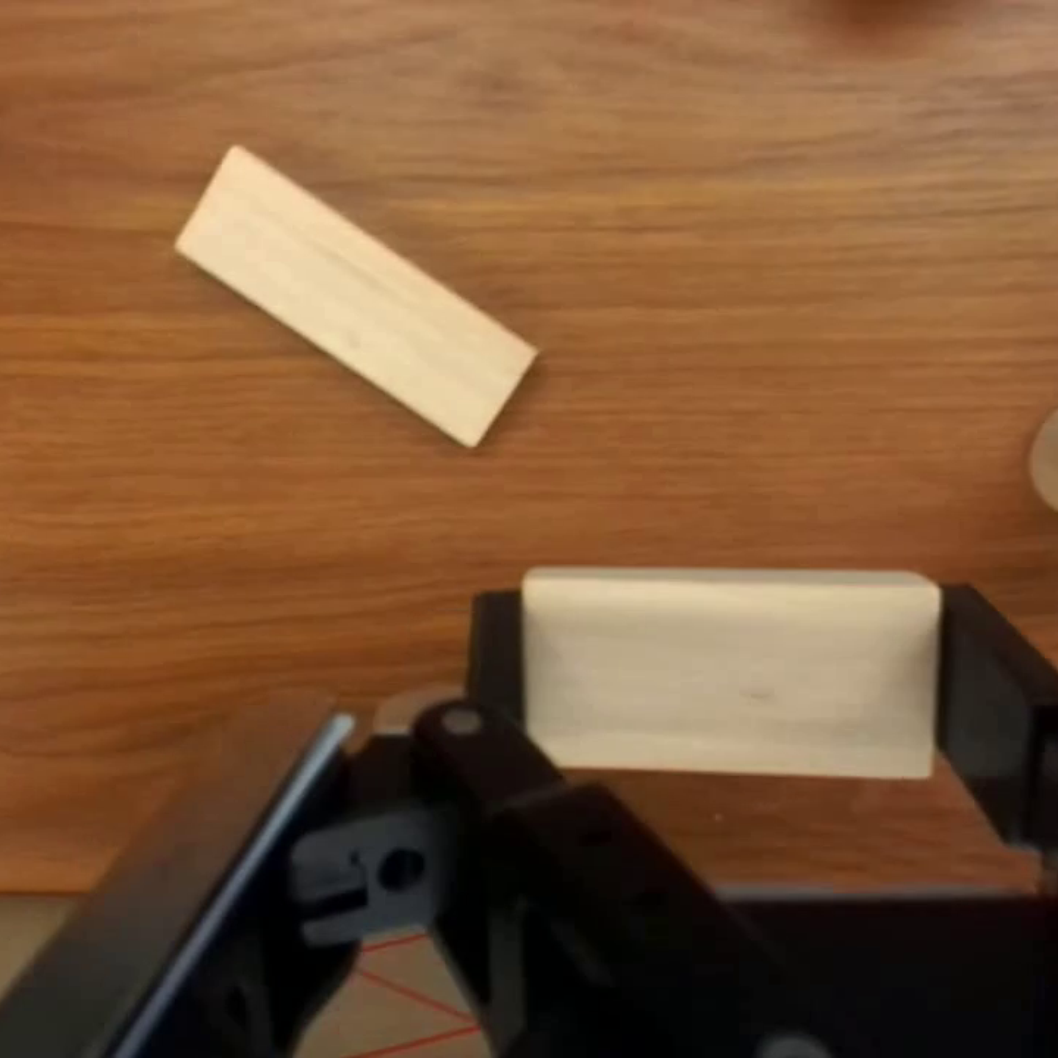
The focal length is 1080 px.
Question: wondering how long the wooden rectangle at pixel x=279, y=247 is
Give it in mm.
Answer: roughly 89 mm

